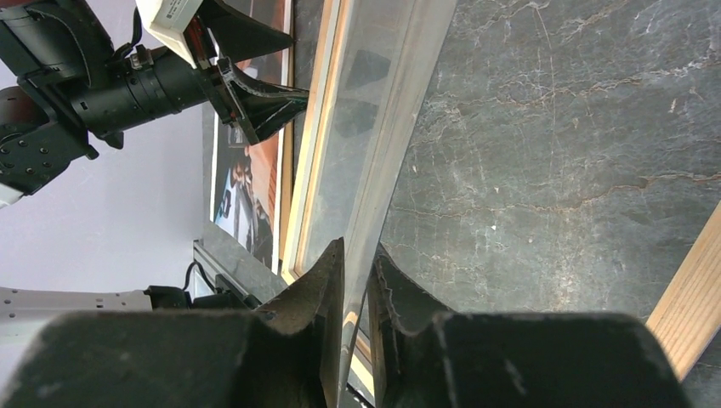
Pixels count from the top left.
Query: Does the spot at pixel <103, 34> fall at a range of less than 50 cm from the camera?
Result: yes
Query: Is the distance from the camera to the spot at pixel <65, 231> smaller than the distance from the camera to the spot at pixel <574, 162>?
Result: no
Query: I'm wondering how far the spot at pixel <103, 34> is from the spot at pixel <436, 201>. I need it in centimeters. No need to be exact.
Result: around 29 cm
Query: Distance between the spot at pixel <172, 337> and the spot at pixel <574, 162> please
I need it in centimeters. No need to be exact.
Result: around 21 cm
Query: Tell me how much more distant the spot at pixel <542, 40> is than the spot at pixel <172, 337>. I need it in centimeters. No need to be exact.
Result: around 17 cm
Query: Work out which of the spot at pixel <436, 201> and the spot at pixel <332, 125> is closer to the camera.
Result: the spot at pixel <436, 201>
